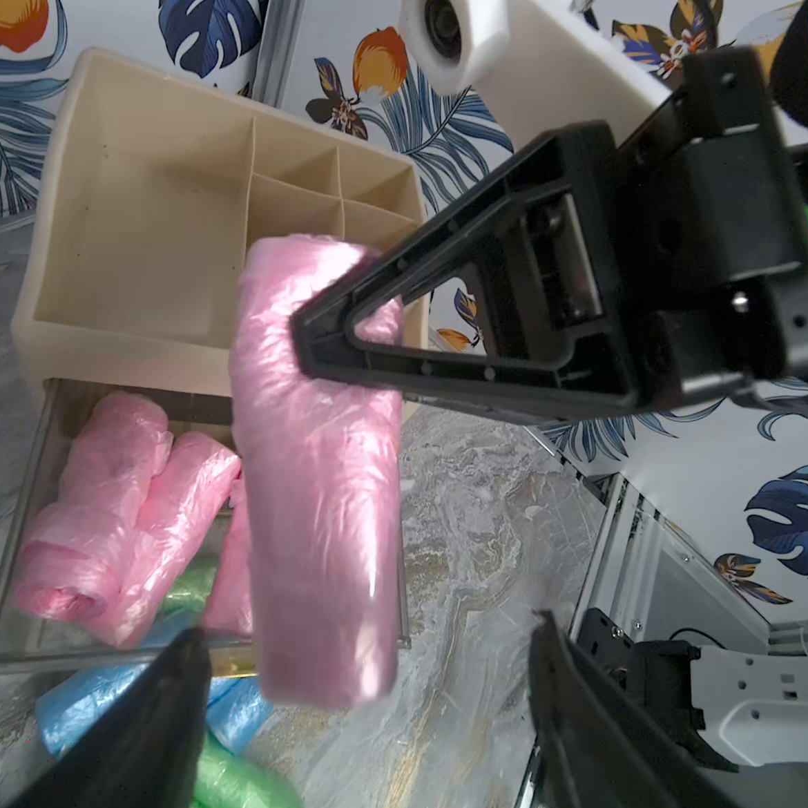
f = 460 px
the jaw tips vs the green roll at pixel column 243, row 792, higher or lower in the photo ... higher
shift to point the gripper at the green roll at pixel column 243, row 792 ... left: 9.0 centimetres, down: 28.9 centimetres
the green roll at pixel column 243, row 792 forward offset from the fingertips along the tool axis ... 10.7 centimetres
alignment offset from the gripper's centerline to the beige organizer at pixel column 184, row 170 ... left: 12.0 centimetres, up: 7.3 centimetres
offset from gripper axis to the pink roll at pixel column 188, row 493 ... left: 9.9 centimetres, down: 6.8 centimetres
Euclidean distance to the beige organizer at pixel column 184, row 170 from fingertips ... 29.4 centimetres
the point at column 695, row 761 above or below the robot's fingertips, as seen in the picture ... below
